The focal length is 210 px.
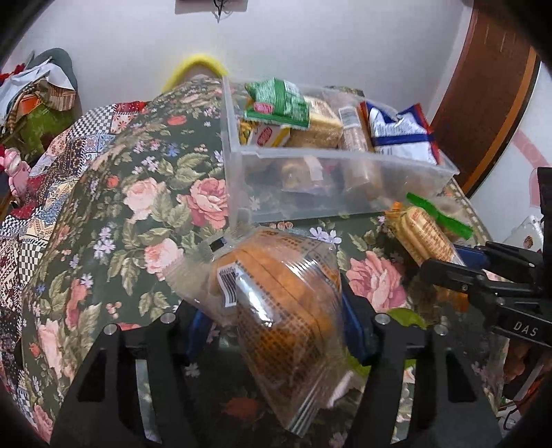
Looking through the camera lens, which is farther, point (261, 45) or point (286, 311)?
point (261, 45)

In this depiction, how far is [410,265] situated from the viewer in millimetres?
160

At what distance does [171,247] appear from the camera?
153 mm

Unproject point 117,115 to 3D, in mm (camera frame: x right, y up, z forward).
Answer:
(-588, 397, 538)

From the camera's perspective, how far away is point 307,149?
0.396 feet

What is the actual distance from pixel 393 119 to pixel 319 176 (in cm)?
13.4

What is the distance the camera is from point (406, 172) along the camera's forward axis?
0.155 meters

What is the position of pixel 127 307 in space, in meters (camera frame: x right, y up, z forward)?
(-0.106, -0.060, 0.115)

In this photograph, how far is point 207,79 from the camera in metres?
0.519

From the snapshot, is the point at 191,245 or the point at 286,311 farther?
the point at 191,245

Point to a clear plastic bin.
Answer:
[345,165]

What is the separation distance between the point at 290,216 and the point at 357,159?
71 millimetres

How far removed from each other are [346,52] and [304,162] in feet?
5.081

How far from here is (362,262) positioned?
158mm

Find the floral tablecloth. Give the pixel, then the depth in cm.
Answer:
[145,193], 17.5 cm

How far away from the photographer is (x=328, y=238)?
0.559ft

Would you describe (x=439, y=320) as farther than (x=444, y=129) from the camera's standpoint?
No

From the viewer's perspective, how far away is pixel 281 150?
0.115 meters

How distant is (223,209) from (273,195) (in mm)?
59
